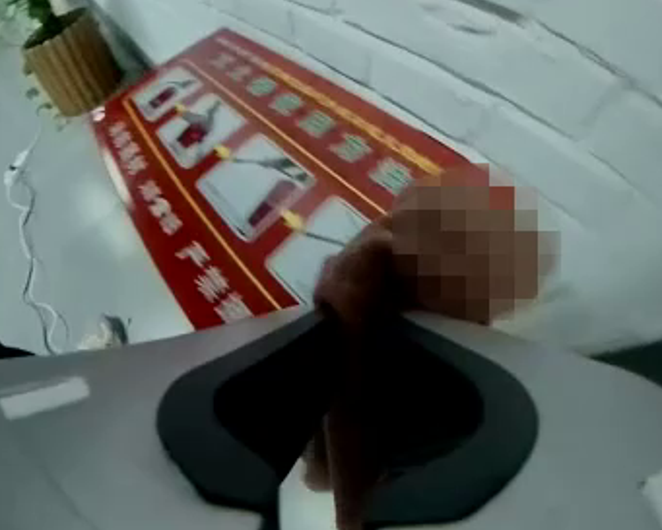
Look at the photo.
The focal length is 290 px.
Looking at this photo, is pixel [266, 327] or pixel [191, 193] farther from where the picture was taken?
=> pixel [191, 193]
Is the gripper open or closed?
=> The gripper looks closed around a brownish item.
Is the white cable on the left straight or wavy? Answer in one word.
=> Wavy
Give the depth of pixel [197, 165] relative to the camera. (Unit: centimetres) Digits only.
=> 19.2
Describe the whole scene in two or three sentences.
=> A large red panel with yellow lines, printed characters and pictures of a fire extinguisher sits beside a white brick wall. A plant in a ribbed tan pot and a white cable are on the left. In front is a grey and black gripper with a brownish item, part of which is hidden by pixelation.
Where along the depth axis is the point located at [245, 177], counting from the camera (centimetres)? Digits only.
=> 18.4
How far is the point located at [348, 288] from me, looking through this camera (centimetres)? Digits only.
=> 10.6
